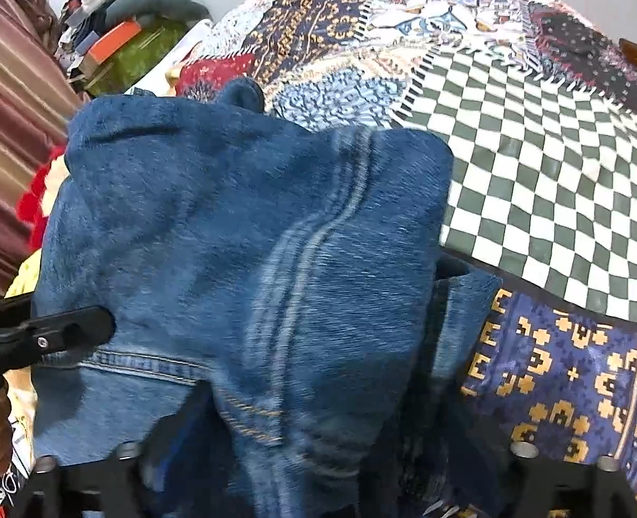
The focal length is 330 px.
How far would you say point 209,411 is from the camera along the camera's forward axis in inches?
3.24

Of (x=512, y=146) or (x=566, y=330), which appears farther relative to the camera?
(x=512, y=146)

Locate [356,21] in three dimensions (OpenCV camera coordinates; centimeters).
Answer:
(4.5, -30.2, 32.8)

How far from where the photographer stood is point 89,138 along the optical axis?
116 mm

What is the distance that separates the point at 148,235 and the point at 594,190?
0.24 m

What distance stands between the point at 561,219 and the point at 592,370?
84 mm

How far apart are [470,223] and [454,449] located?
0.380 feet

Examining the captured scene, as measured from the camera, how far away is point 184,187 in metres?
0.12

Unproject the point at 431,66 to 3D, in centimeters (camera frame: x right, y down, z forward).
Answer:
(8.2, -14.6, 20.2)

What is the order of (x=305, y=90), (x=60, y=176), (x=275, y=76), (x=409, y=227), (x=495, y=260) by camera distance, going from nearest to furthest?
1. (x=409, y=227)
2. (x=495, y=260)
3. (x=305, y=90)
4. (x=275, y=76)
5. (x=60, y=176)

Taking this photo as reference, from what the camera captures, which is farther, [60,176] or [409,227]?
[60,176]

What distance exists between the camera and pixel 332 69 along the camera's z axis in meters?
0.24

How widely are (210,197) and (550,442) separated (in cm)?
18.2

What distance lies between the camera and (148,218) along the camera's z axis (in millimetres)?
119

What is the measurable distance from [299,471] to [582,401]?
0.13m

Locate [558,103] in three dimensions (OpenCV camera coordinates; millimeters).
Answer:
(179, -125, 177)

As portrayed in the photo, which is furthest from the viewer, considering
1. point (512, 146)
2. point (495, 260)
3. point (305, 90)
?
point (305, 90)

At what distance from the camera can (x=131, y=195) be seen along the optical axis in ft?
0.39

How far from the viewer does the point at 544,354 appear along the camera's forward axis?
121 mm

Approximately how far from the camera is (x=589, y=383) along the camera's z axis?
0.11 m

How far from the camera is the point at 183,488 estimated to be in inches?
2.45

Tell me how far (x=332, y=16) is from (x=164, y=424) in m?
0.46

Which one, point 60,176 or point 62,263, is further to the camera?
point 60,176
